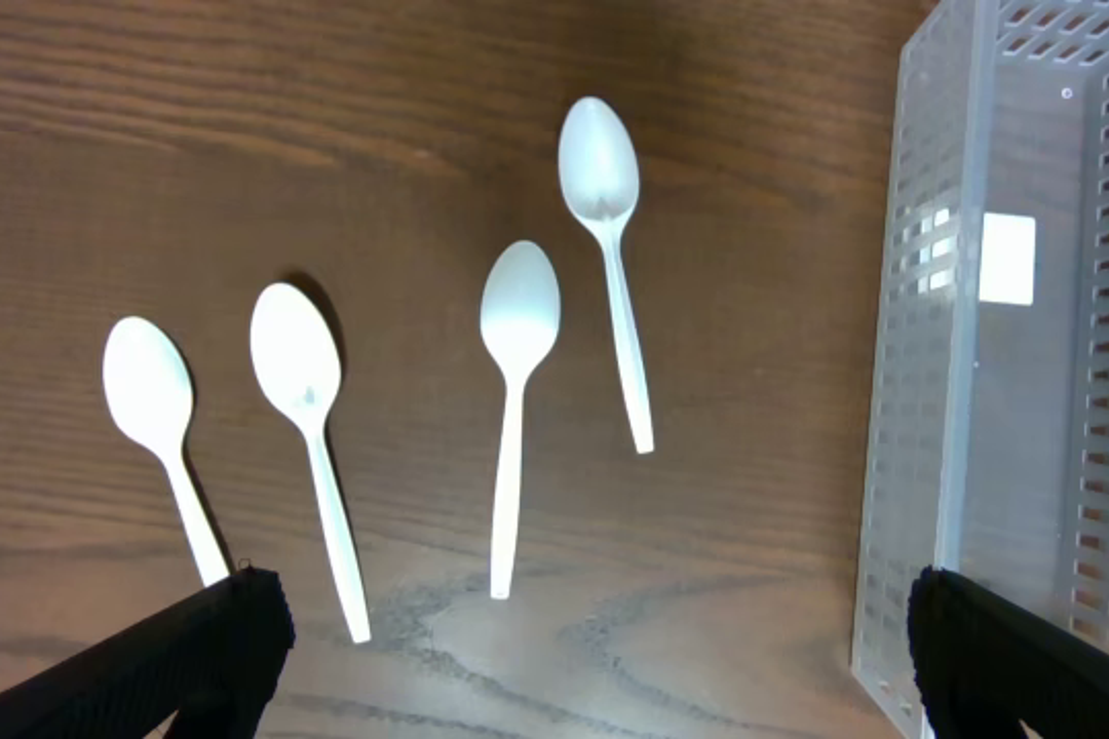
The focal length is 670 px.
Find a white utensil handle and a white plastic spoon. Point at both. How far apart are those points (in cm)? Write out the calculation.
White utensil handle: at (335, 524), depth ≈ 31.0 cm
White plastic spoon: at (294, 358), depth ≈ 30.6 cm
Offset in the image plane ≈ 7.9 cm
Depth offset = 31.0 - 30.6 = 0.4 cm
Straight-line distance = sqrt(offset in the image plane^2 + depth offset^2) = sqrt(7.9^2 + 0.4^2) = 7.9 cm
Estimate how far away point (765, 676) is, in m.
0.32
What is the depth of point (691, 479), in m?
0.32
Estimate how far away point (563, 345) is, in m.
0.32
